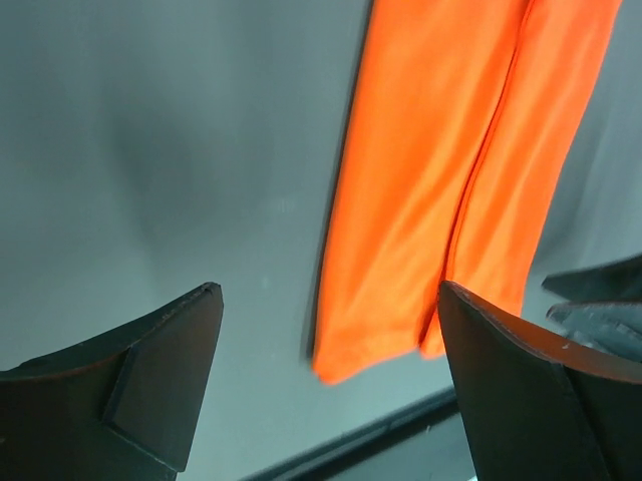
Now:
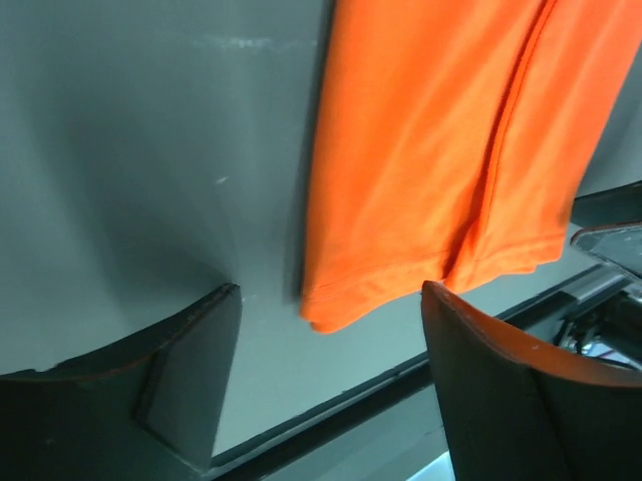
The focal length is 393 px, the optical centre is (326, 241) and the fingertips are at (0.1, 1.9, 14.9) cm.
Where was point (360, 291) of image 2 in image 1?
[356, 352]
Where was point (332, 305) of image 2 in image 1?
[336, 359]
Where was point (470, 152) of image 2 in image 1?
[434, 254]
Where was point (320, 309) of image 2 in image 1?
[327, 362]
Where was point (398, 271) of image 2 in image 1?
[384, 339]
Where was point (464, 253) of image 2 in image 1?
[432, 328]
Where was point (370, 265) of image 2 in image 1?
[365, 331]
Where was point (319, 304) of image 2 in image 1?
[326, 357]
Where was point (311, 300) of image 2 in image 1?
[320, 353]
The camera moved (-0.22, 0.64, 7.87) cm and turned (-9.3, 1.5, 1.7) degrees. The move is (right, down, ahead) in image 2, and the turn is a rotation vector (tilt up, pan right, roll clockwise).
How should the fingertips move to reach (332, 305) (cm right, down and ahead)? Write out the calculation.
Same point in image 1: (336, 359)
Lens distortion: small, but the shift is too small to rely on once the turn is undone
Depth by eye ≈ 16.9 cm
Right of the camera = (x - centre x) · depth / focal length = (332 - 326) · 16.9 / 393 = 0.3 cm
Down from the camera = (y - centre y) · depth / focal length = (305 - 241) · 16.9 / 393 = 2.8 cm
Offset = (right, down, depth) - fingertips = (0.3, 2.8, 16.9) - (0.1, 1.9, 14.9) = (0.2, 0.9, 2.0) cm
Would closing now pinch that exact spot? no
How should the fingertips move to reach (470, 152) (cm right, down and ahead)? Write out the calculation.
Same point in image 1: (434, 254)
Lens distortion: small
Corrected for the turn = (434, 254) rotated by (9.3, -1.5, -1.7) degrees = (423, 187)
Disparity in x = 423 - 470 = -47 px
Pixels from centre = 423 - 326 = 97 px
Depth = (focal length · move right - pixels from centre · move ahead) / disparity = (393 · (-0.22) - 97 · 7.87) / (-47) = (-86.46 - 763.39) / (-47) = -849.85 / (-47) = 18.1 cm
Right of the camera = (x - centre x) · depth / focal length = (470 - 326) · 18.1 / 393 = 6.6 cm
Down from the camera = (y - centre y) · depth / focal length = (152 - 241) · 18.1 / 393 = -4.1 cm
Offset = (right, down, depth) - fingertips = (6.6, -4.1, 18.1) - (0.1, 1.9, 14.9) = (6.5, -6.0, 3.2) cm
Would closing now pinch that exact spot? no
